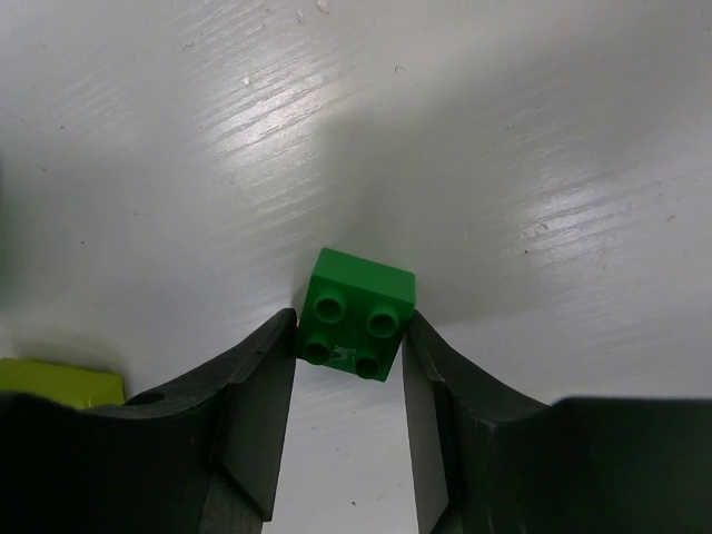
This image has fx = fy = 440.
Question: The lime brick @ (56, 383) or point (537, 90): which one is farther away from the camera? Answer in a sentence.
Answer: Between point (537, 90) and the lime brick @ (56, 383), the one that lies farther from the camera is the lime brick @ (56, 383).

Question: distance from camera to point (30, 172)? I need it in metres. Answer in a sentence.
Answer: The estimated depth of point (30, 172) from the camera is 0.139 m.

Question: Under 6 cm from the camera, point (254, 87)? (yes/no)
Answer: No.

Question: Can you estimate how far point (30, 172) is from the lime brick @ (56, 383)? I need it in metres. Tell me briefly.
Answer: Straight-line distance, the lime brick @ (56, 383) to point (30, 172): 0.077 m.

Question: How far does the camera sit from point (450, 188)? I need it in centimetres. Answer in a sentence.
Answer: Point (450, 188) sits 12.9 cm from the camera.

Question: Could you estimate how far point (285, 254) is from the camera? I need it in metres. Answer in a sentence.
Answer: From the lens, point (285, 254) is about 0.143 m away.

